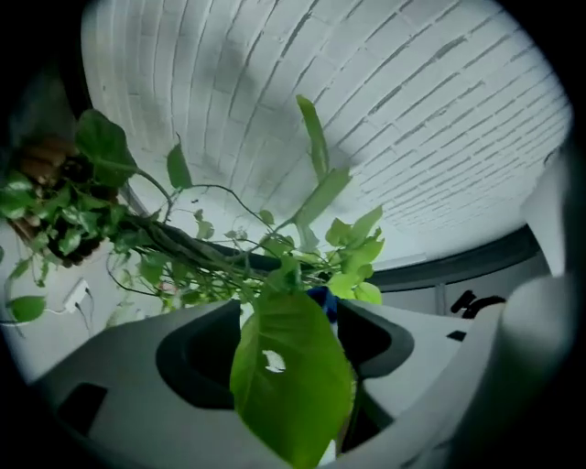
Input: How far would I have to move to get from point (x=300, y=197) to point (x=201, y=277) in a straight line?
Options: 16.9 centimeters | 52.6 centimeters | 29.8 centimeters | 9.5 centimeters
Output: 52.6 centimeters
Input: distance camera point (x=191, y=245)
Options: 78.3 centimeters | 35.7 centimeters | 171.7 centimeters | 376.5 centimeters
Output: 35.7 centimeters
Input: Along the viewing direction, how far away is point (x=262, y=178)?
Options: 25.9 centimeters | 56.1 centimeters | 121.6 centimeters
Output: 56.1 centimeters
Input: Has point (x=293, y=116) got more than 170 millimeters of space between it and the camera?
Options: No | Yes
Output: Yes
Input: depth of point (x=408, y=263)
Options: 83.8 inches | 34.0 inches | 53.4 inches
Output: 53.4 inches
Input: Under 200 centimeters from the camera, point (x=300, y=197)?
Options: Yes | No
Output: Yes
